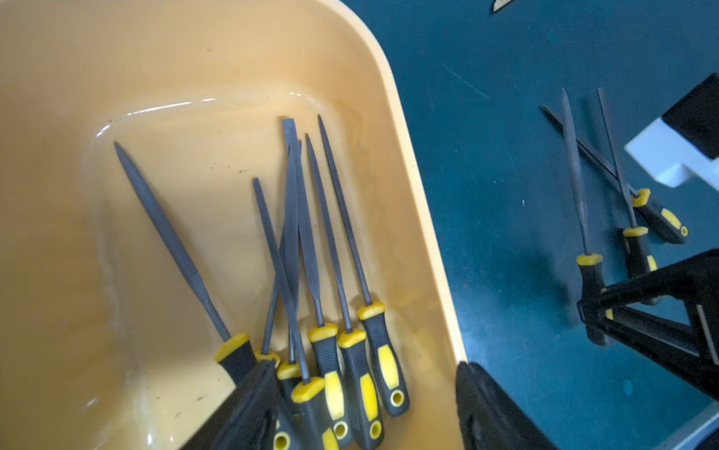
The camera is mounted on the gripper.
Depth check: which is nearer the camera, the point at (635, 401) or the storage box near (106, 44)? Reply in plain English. The storage box near (106, 44) is closer.
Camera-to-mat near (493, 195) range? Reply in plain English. The camera is 8.2 inches from the mat near (493, 195).
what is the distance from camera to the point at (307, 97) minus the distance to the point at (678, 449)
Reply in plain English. Just about -1.7 inches.
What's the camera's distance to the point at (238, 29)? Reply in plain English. I'd estimate 5.1 inches.
